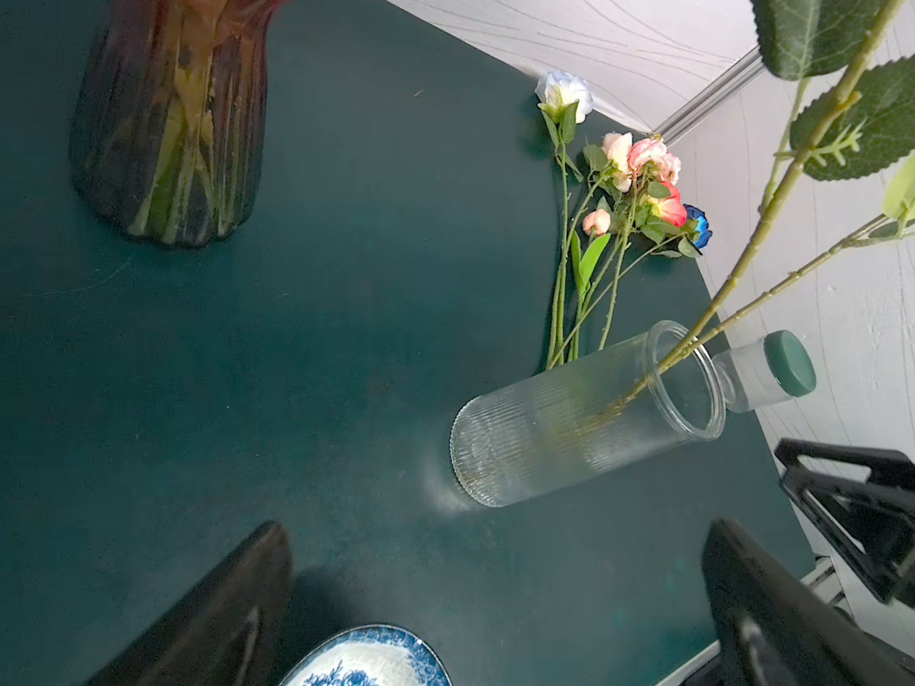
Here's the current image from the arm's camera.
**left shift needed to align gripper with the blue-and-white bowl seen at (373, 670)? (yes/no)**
yes

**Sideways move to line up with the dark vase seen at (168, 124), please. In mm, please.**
174 millimeters to the left

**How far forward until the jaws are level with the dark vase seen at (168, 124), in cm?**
19.3 centimeters

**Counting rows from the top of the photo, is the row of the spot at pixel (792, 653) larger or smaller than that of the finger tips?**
larger

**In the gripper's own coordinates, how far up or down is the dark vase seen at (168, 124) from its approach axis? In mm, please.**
52 millimeters up

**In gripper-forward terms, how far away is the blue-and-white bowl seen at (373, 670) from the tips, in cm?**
8.1 centimeters

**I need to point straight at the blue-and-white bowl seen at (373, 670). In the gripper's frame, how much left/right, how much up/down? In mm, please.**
71 millimeters to the left, 214 millimeters down

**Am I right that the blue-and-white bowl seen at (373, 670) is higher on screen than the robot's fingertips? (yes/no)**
no

